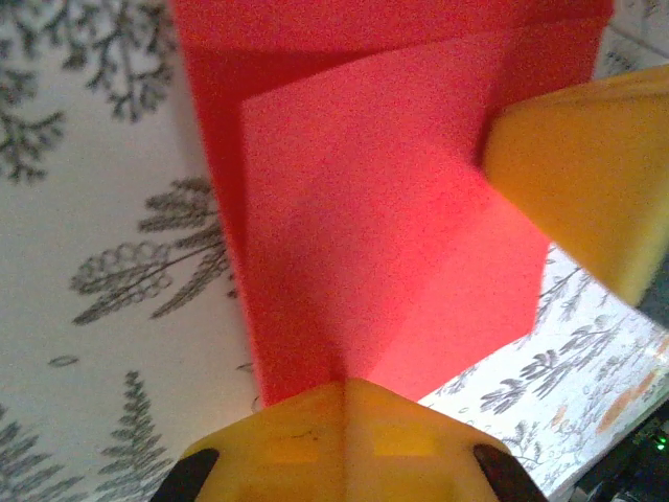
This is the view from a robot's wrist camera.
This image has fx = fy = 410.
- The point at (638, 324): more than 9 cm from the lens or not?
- Yep
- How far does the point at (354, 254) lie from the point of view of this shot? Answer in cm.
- Roughly 8.1 cm
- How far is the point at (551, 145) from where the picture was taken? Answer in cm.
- Roughly 7.3 cm
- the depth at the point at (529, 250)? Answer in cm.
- Roughly 11.8 cm
